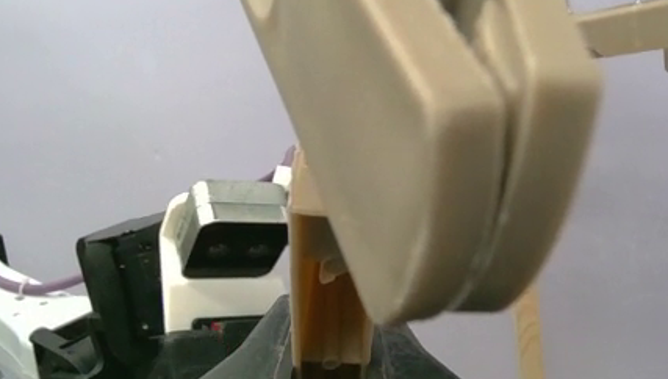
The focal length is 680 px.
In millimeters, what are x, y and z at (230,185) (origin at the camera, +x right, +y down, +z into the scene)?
(-43, -1, 287)

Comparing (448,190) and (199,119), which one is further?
(199,119)

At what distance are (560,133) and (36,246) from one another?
82.9cm

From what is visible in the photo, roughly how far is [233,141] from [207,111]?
43 mm

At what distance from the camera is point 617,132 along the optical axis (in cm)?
74.9

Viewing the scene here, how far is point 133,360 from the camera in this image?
35.9 centimetres

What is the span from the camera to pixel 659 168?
75.6 centimetres

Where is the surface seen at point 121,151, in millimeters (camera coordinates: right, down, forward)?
(-239, -42, 766)

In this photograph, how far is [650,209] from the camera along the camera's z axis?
30.12 inches

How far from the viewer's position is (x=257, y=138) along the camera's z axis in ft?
2.485

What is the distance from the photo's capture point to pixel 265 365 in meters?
0.098

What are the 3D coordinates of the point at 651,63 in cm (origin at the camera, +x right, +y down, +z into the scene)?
(34.4, -13.6, 73.1)

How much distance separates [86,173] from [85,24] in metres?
0.163

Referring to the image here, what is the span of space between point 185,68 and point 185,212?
48.6 centimetres

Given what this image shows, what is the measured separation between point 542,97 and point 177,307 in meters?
0.268

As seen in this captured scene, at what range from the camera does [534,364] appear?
2.278ft

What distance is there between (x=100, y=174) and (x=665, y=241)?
65.3 centimetres

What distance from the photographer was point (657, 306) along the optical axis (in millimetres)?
788

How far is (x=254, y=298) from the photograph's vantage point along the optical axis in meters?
0.308

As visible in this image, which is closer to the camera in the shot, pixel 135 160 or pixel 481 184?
pixel 481 184

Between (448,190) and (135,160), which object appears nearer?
(448,190)
